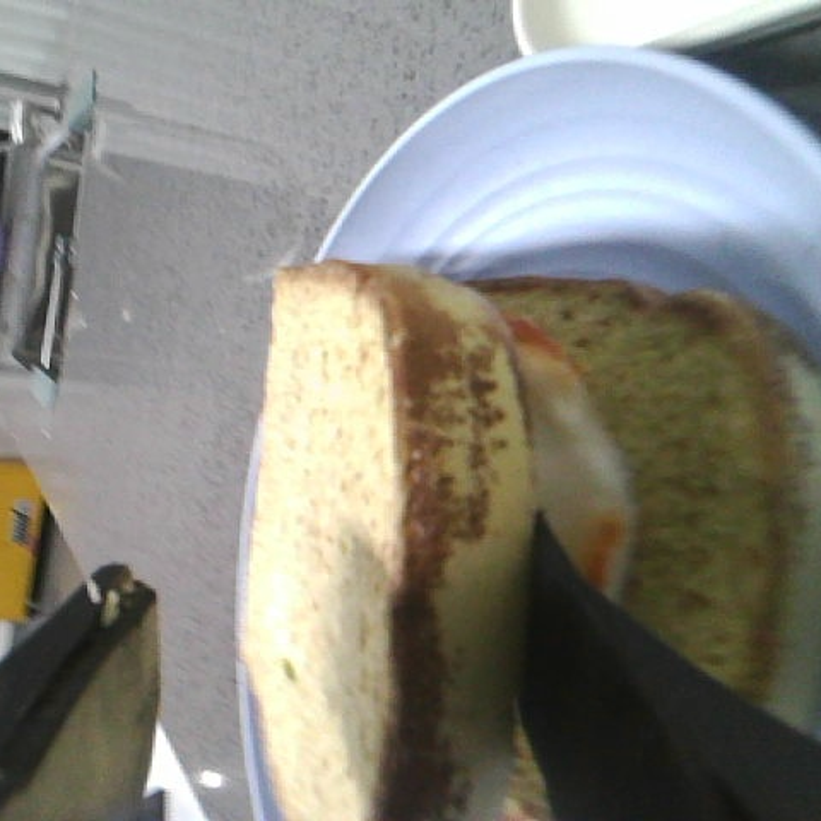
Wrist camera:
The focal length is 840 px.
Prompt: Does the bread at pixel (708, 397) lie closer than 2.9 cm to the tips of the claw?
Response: no

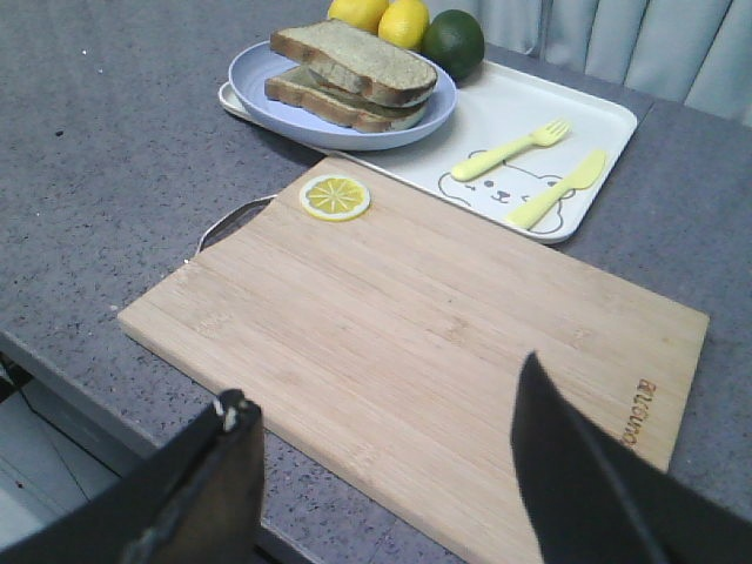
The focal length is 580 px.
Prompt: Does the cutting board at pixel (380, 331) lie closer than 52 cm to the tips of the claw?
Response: yes

